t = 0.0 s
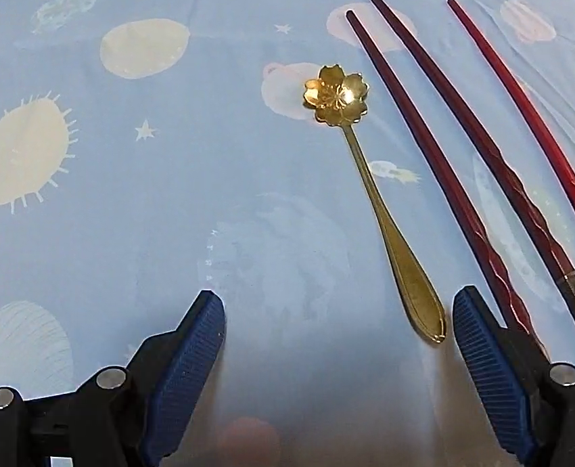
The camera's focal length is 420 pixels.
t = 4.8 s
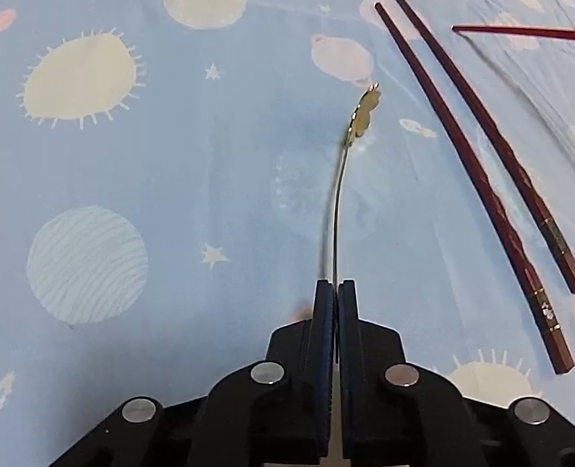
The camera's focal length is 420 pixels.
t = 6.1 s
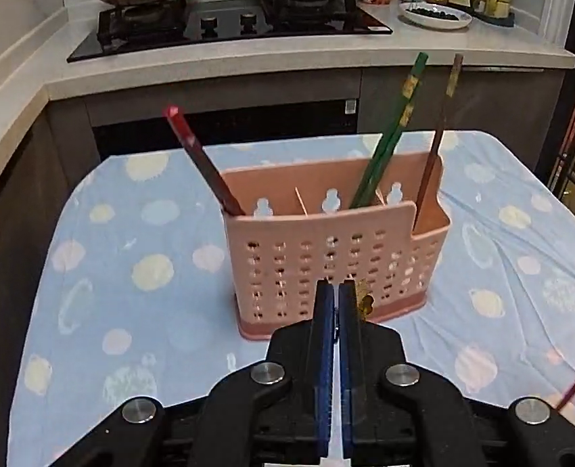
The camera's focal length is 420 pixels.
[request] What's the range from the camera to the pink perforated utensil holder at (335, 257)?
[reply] 31.2 cm
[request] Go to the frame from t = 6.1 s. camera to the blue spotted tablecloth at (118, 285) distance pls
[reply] 41.5 cm
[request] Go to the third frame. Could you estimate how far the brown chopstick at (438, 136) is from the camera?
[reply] 33.3 cm
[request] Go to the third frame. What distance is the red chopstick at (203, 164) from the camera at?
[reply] 22.9 cm
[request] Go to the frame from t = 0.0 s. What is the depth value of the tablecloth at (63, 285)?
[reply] 13.8 cm
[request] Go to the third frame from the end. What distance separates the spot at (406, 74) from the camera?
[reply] 18.2 cm
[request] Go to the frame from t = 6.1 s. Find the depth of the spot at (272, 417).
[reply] 7.5 cm
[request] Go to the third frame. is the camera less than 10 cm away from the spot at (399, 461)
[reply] yes
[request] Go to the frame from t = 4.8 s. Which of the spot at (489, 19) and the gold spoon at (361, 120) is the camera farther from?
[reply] the spot at (489, 19)
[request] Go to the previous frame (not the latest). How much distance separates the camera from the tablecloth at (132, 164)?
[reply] 16.3 cm
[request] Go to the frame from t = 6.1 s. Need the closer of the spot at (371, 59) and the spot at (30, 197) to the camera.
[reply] the spot at (30, 197)
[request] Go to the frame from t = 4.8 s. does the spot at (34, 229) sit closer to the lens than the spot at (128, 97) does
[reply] yes
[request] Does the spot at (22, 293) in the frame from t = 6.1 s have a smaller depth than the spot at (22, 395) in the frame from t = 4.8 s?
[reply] no
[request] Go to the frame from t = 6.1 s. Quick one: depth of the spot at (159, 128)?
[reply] 83.8 cm
